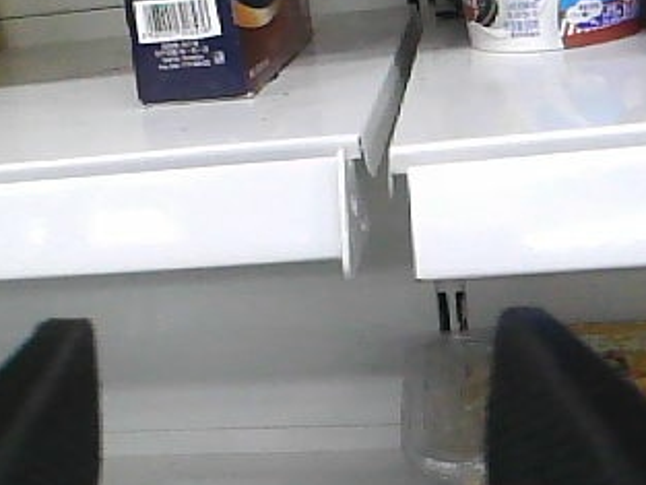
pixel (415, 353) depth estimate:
65.5 centimetres.
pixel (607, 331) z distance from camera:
63.0 centimetres.
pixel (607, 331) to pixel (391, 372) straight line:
14.4 centimetres.
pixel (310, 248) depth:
28.4 centimetres.
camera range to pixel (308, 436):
71.5 centimetres.
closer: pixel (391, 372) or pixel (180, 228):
Pixel (180, 228).
